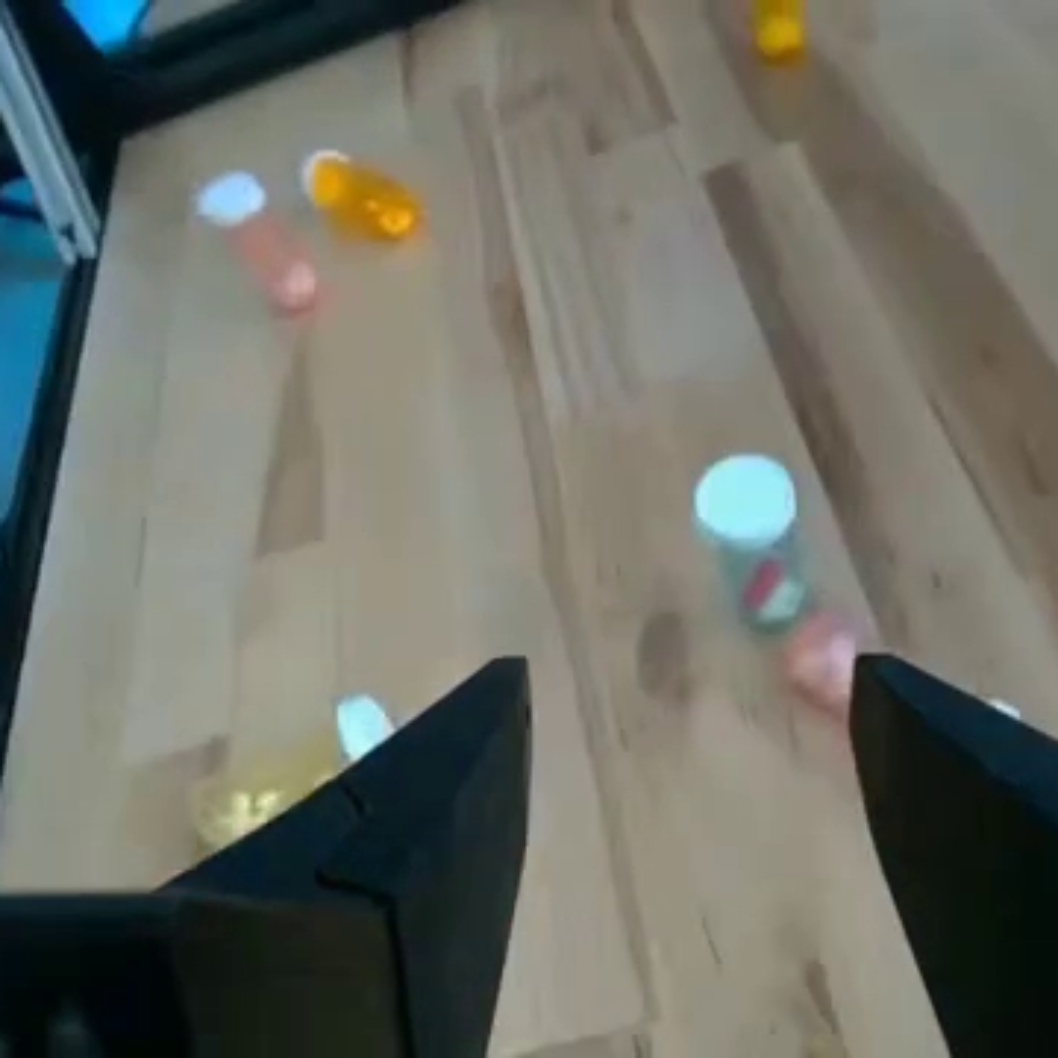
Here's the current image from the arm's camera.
Q: Placing cropped thumbnails of the yellow bottle @ (371,207) and the white cap @ (745,495) side by side in their original left-to-right order, which would be at the right end, the yellow bottle @ (371,207) or the white cap @ (745,495)? Answer in JSON.
A: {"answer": "the white cap"}
Q: Would it be accurate to say the yellow bottle @ (371,207) is farther from the camera than the white cap @ (745,495)? Answer in JSON.
A: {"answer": "yes"}
Q: Would the white cap @ (745,495) lead if the yellow bottle @ (371,207) and the white cap @ (745,495) got reeled in toward the camera together? Answer in JSON.
A: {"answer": "yes"}
Q: Would the white cap @ (745,495) appear on the right or left if this photo were shown unmirrored? Answer in JSON.
A: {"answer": "right"}
Q: Discarding the one that sits higher in the picture, which of the white cap @ (745,495) or the yellow bottle @ (371,207) is kept? Answer in JSON.
A: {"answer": "the white cap"}
